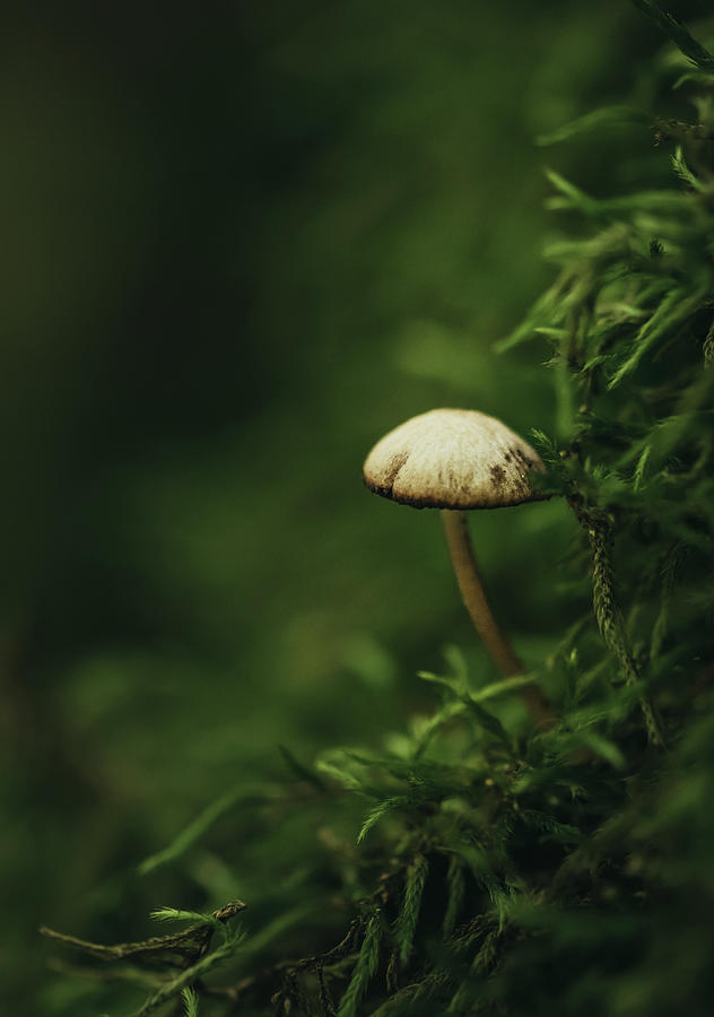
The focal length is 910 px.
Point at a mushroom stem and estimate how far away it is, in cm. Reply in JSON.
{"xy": [487, 615], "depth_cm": 11.6}
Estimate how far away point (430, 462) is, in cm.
10.1
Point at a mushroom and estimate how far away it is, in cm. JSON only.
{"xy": [454, 488], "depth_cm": 10.0}
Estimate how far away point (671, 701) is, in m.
0.098
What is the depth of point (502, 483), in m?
0.100
